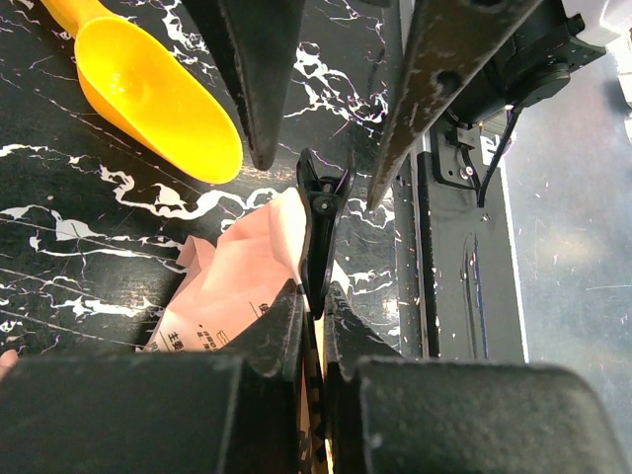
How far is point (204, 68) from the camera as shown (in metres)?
0.301

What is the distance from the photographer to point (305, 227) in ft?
0.462

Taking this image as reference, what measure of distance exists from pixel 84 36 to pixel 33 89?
0.178ft

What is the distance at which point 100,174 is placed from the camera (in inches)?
9.78

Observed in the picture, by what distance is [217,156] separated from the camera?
0.791 ft

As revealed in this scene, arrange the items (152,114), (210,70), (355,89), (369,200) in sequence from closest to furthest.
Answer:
(369,200)
(152,114)
(210,70)
(355,89)

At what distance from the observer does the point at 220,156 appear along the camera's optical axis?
0.242 metres

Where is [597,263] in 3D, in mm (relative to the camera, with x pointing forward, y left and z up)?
(517, -381, -31)

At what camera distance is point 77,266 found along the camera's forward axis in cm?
23.2

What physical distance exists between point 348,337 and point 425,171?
33.8cm

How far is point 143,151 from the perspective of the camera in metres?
0.265

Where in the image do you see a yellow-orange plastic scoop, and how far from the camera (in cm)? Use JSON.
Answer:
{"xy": [159, 94], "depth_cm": 25.7}

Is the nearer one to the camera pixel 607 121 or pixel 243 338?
pixel 243 338

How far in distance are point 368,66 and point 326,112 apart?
85mm

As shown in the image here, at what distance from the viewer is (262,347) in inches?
3.25

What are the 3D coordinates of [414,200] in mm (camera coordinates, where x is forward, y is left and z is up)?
(403, -101, 41)

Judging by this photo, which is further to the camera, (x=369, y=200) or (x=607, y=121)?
(x=607, y=121)

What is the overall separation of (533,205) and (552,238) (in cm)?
4.8
